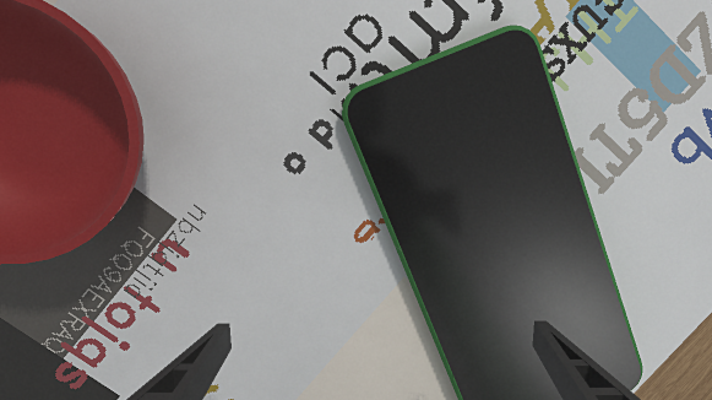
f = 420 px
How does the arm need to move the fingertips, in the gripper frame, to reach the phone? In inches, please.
1.6 inches right, 0.6 inches up and 2.0 inches forward from the fingertips.

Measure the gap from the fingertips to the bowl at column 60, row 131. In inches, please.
5.2 inches away.

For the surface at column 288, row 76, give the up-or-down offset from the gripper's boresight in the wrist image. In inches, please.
You need 2.7 inches up.

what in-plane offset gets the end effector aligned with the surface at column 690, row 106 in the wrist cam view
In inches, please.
The offset is 4.8 inches right and 2.3 inches up.

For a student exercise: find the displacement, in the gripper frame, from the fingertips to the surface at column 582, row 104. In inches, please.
Travel 3.1 inches right, 2.3 inches up and 2.4 inches forward.

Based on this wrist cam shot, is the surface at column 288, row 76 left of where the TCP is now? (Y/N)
Y

